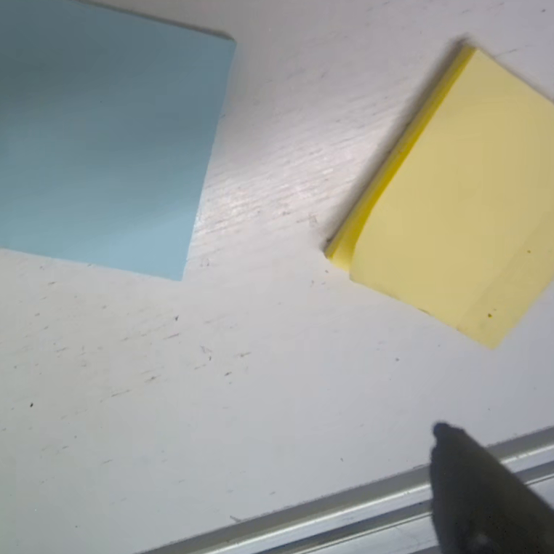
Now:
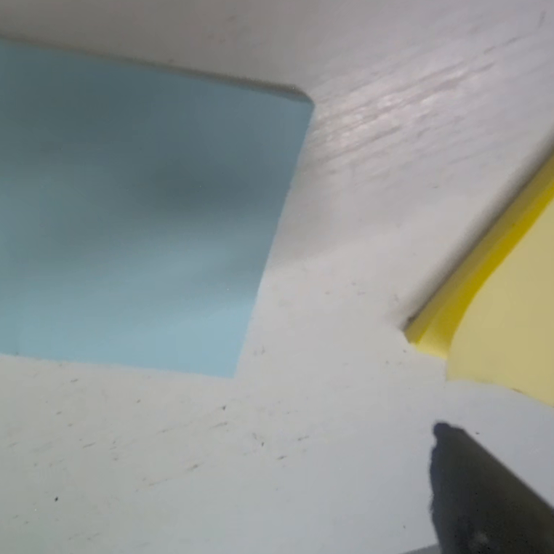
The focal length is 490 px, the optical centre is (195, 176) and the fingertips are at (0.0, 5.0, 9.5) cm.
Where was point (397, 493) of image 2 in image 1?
[333, 421]
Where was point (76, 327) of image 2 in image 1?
[54, 231]
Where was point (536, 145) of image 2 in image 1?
[413, 89]
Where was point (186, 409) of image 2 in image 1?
[144, 318]
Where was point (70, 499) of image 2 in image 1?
[43, 406]
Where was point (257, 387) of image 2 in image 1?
[203, 297]
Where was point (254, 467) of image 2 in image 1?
[204, 381]
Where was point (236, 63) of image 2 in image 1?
[180, 11]
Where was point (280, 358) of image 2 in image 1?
[221, 271]
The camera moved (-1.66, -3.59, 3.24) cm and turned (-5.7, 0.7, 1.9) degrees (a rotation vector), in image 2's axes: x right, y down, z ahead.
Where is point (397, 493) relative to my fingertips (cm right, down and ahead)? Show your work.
Same point in image 1: (333, 421)
Lens distortion: small
With the camera's turn undone = (333, 421) rotated by (5.7, -0.7, -1.9) degrees = (328, 358)
Shift in y = 358 − 493 = -135 px
Pixels from centre = 358 − 176 = 182 px
Depth = (focal length × move down − pixels from centre × move ahead) ÷ shift = (490 × (-3.59) − 182 × 3.24) ÷ (-135) = (-1759.1 − 589.68) ÷ (-135) = -2348.78 ÷ (-135) = 17.4 cm
Right of the camera ≈ 7.2 cm
Down from the camera ≈ 10.5 cm
From the fingertips = (right, down, depth) − fingertips = (7.2, 10.5, 17.4) − (0.0, 5.0, 9.5) = (7.2, 5.5, 7.9) cm
Between the fingers? no
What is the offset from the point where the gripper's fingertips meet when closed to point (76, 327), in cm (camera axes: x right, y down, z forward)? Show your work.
Same point in image 1: (54, 231)
Lens distortion: small
With the camera's turn undone = (54, 231) rotated by (5.7, -0.7, -1.9) degrees = (50, 187)
Shift in y = 187 − 327 = -140 px
Pixels from centre = 187 − 176 = 11 px
Depth = (focal length × move down − pixels from centre × move ahead) ÷ shift = (490 × (-3.59) − 11 × 3.24) ÷ (-140) = (-1759.1 − 35.64) ÷ (-140) = -1794.74 ÷ (-140) = 12.8 cm
Right of the camera ≈ -3.1 cm
Down from the camera ≈ 3.7 cm
From the fingertips = (right, down, depth) − fingertips = (-3.1, 3.7, 12.8) − (0.0, 5.0, 9.5) = (-3.1, -1.3, 3.3) cm
Between the fingers? no
